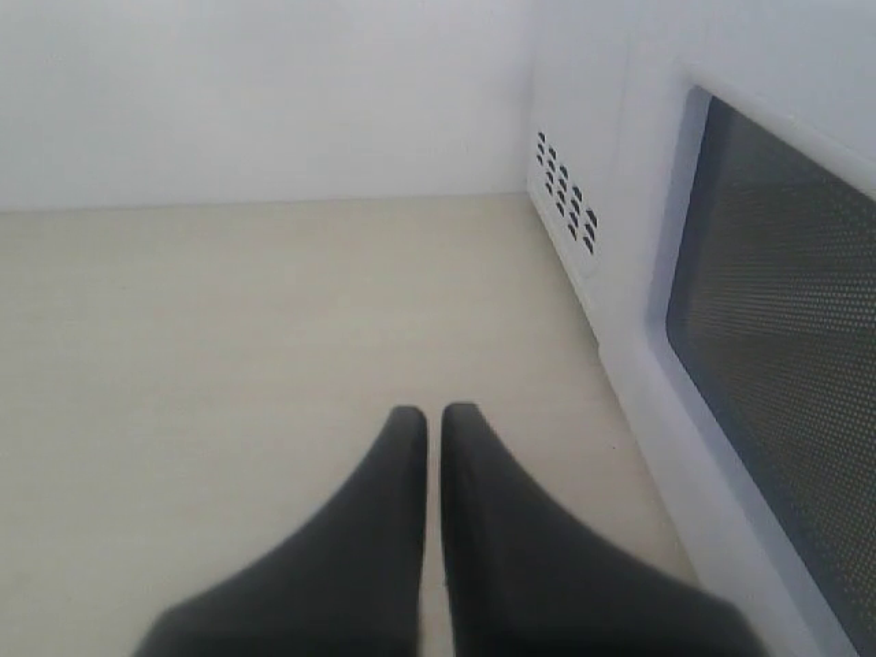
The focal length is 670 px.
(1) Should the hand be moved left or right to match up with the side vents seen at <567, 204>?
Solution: Right
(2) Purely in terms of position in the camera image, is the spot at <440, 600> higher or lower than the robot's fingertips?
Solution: Lower
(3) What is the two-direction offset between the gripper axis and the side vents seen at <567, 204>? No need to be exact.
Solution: Right: 9 centimeters, down: 3 centimeters
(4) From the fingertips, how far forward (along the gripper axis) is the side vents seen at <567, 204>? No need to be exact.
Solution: 37 centimeters
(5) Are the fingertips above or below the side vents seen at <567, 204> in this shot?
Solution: Below
